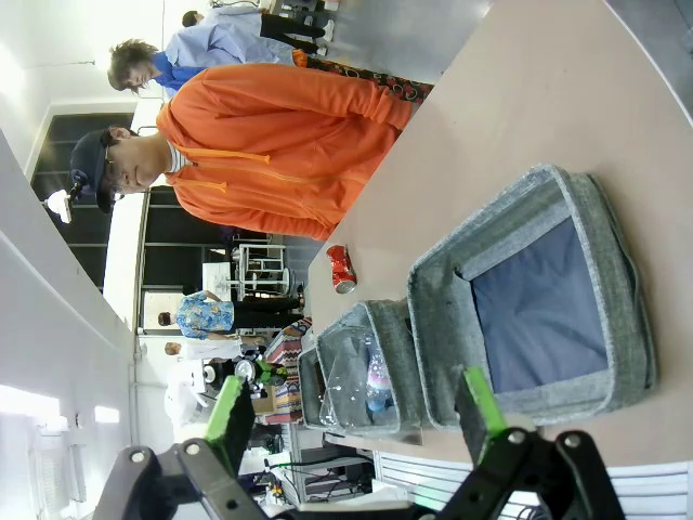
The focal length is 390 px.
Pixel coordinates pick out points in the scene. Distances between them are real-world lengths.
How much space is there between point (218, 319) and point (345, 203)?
3.342 m

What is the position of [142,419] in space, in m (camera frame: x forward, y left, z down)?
(4.927, 3.046, 2.269)

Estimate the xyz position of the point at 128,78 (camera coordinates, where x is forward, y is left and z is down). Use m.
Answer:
(1.608, 1.122, -0.970)

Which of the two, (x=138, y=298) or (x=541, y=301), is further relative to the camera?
(x=138, y=298)

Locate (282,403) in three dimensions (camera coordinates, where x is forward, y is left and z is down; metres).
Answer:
(2.415, 0.424, 0.890)

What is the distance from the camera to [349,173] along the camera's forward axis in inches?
41.23

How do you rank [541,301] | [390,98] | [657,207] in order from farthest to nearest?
1. [390,98]
2. [541,301]
3. [657,207]

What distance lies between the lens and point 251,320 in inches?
167.52

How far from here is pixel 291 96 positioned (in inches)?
35.55

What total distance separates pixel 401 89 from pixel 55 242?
3.005 meters

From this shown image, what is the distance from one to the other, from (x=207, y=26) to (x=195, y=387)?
5.446ft

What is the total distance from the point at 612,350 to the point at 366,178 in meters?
0.875

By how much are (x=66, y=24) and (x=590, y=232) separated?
5.457m

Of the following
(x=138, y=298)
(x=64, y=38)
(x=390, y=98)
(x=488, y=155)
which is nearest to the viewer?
(x=488, y=155)

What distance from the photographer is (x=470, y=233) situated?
42.7 cm

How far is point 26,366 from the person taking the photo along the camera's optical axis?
6.599ft

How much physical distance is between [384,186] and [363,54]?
108.05 inches

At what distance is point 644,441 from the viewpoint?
259 mm

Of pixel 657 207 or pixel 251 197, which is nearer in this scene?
pixel 657 207

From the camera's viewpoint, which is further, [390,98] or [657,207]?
[390,98]

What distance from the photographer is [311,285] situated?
51.87 inches

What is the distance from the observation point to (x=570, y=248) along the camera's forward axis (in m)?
0.360

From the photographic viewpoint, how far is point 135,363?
5.184m
